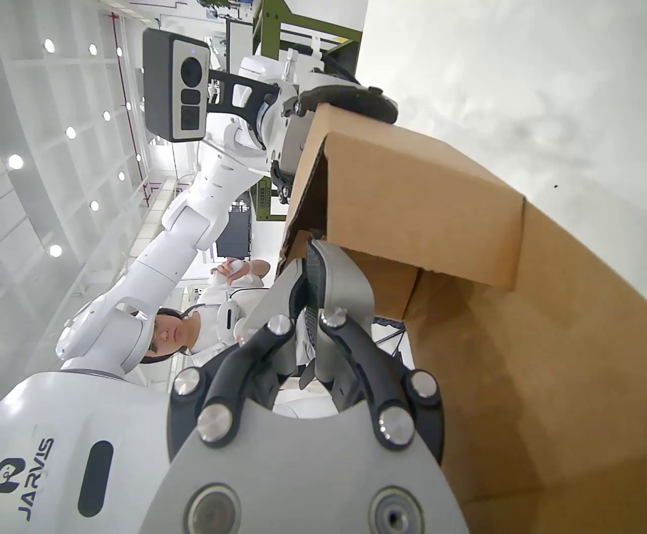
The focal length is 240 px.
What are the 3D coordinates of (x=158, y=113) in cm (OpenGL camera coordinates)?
(-11.4, 9.6, -16.0)

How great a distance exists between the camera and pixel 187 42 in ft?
0.471

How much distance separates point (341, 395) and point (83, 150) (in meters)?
5.936

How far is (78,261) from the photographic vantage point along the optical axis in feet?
12.481

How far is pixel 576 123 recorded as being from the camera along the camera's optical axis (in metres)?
0.186

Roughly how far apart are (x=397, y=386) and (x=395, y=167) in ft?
0.232

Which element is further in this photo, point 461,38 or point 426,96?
point 426,96

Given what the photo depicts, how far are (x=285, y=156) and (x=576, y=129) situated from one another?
0.248 m

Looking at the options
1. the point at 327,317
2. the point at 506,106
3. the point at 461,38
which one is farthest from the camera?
the point at 461,38

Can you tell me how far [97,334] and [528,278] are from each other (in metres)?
0.541

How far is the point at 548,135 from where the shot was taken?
208 millimetres

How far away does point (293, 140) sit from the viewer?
0.606 ft

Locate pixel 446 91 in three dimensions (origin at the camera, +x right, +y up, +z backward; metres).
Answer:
(0.160, 0.207, -0.304)

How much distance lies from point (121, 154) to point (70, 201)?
1699 millimetres

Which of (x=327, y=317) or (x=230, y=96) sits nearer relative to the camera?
(x=327, y=317)

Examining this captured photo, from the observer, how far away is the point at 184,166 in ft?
17.859

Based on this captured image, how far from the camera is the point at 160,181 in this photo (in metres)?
5.614

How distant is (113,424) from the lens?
24.9 centimetres

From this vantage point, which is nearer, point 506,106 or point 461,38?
point 506,106

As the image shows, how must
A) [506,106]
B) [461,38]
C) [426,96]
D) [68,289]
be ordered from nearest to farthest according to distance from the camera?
[506,106]
[461,38]
[426,96]
[68,289]

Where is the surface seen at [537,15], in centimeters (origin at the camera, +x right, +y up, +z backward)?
(20.2, 22.2, -19.8)

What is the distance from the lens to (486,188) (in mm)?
90

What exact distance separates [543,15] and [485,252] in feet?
0.921
